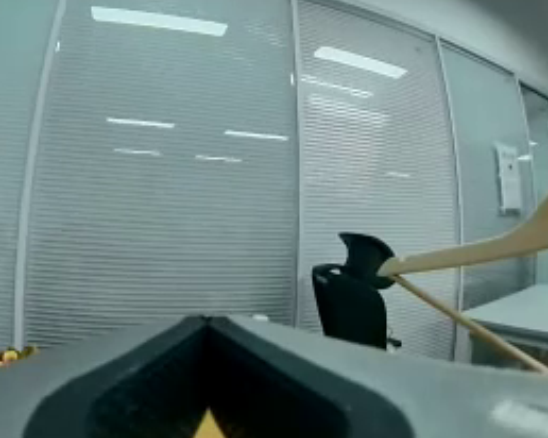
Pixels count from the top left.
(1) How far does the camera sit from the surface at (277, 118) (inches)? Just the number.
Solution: 52
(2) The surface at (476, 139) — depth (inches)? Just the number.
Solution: 76
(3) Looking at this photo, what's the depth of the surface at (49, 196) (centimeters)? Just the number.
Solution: 95
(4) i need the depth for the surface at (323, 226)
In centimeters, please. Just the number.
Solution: 141
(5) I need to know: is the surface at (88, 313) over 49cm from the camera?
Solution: yes
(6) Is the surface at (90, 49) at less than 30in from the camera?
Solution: no
